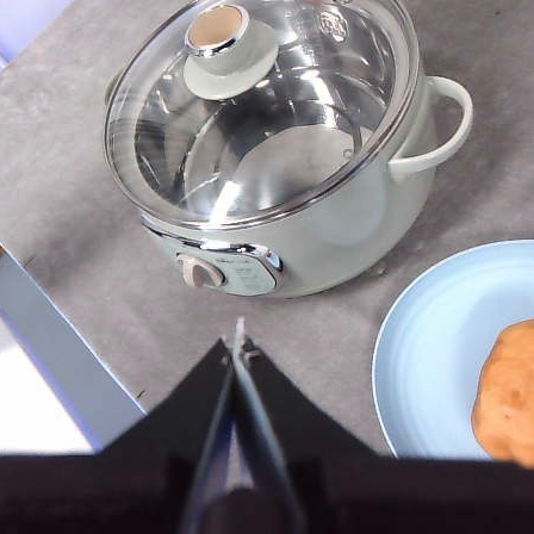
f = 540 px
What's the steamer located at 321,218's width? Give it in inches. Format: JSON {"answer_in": 9.1}
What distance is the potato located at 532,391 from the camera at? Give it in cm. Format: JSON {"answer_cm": 31.0}
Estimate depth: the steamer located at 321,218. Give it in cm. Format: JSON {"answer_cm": 35.0}
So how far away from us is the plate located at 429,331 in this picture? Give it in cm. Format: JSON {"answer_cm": 39.3}
